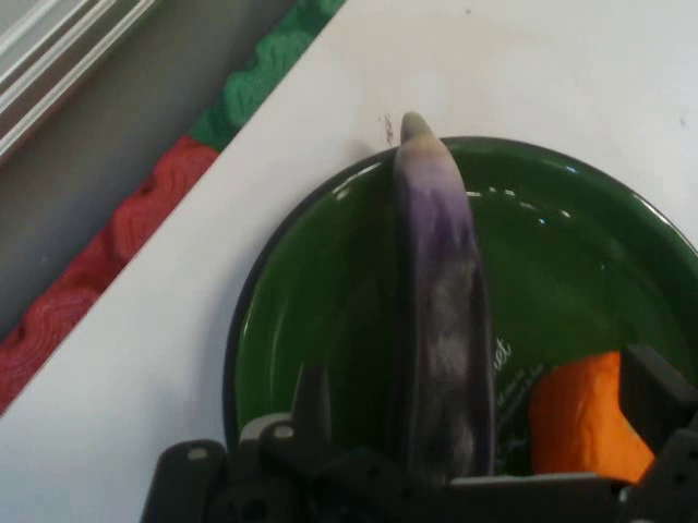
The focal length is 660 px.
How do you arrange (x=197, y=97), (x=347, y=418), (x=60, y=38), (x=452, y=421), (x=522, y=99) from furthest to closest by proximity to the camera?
(x=197, y=97) > (x=60, y=38) > (x=522, y=99) > (x=347, y=418) > (x=452, y=421)

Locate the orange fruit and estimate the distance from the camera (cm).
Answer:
[578, 420], 26.0 cm

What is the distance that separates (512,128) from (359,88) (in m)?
0.084

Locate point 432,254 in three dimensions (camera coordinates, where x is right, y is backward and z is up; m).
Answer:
(0.034, -0.270, 0.003)

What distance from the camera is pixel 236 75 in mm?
595

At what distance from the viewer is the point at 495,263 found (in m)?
0.318

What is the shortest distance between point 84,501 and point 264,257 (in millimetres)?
120

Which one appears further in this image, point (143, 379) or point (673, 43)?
point (673, 43)

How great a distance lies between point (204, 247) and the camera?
1.011ft

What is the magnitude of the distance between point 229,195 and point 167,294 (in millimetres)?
57

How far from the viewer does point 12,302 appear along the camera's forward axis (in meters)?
0.510

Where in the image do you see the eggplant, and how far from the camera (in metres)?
[441, 295], 0.265 metres

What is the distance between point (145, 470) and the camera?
0.888 ft

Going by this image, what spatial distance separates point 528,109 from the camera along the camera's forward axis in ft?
1.170

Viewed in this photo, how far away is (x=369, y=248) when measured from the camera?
30.9 centimetres

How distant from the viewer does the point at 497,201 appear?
324 mm

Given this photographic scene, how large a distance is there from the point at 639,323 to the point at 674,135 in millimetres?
118

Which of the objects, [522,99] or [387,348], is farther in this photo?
[522,99]

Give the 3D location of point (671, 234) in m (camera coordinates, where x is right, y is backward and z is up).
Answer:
(0.146, -0.302, 0.012)
